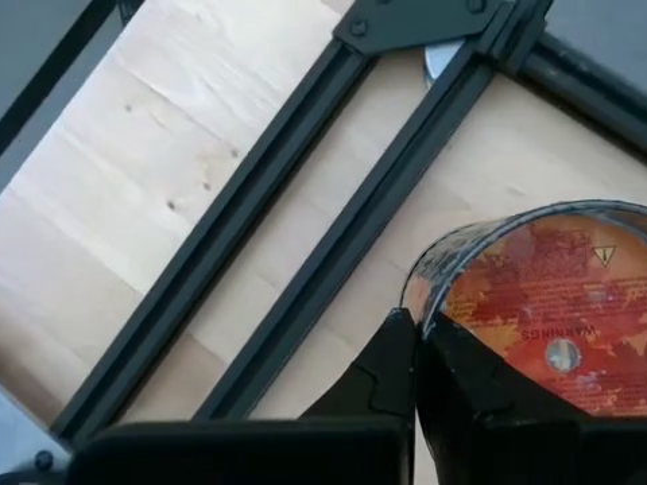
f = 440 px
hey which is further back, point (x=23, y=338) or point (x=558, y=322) Point (x=23, y=338) lies farther out.
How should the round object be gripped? Grip it gently but firmly by its rim, keeping it steady so that it doesn't slip or tip.
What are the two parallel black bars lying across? They lie across a pale wooden surface.
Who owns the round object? The photo can't tell me that.
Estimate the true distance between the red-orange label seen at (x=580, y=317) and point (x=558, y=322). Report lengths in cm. approx 0.6 cm
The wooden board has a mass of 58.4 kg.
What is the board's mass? 58.4 kg
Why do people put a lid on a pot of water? A lid traps heat, so the water boils sooner and uses less energy.
